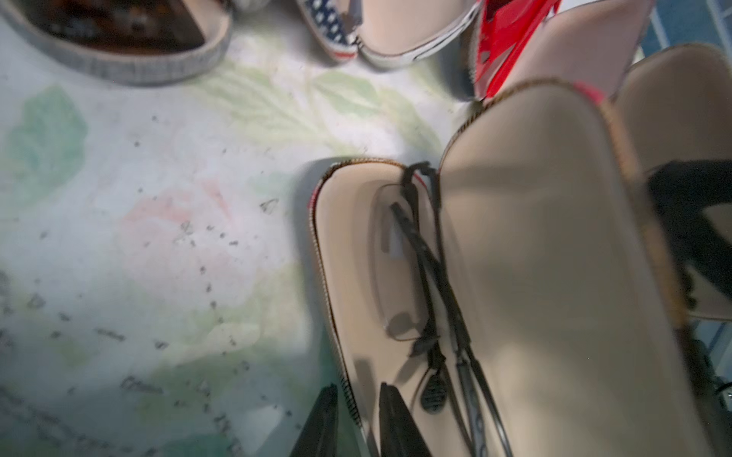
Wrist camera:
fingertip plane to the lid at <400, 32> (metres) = 0.08
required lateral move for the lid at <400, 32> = right
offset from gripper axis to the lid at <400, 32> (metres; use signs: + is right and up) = (0.02, 0.11)
